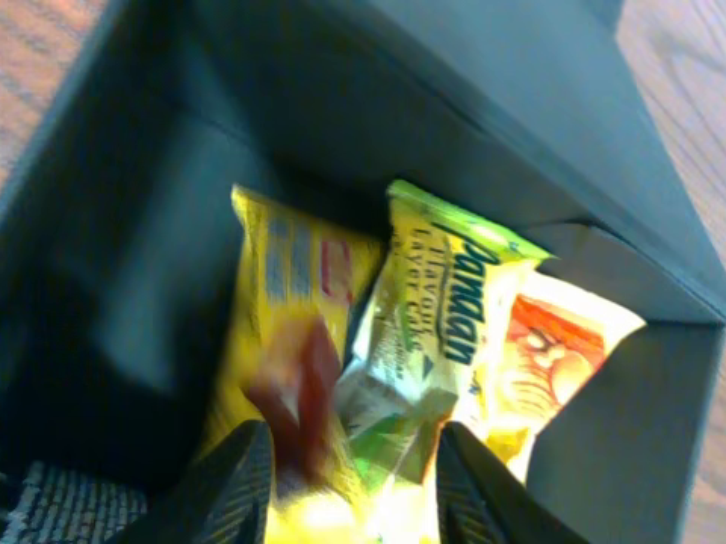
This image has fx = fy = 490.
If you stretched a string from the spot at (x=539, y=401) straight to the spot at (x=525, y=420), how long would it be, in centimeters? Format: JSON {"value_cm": 0.8}
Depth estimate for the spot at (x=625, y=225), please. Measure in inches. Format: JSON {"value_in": 5.3}
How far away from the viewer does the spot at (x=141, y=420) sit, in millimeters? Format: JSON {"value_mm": 145}
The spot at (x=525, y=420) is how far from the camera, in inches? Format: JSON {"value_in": 6.5}
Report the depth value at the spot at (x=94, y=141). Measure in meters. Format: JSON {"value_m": 0.139}
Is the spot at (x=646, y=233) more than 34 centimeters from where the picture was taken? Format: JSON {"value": false}
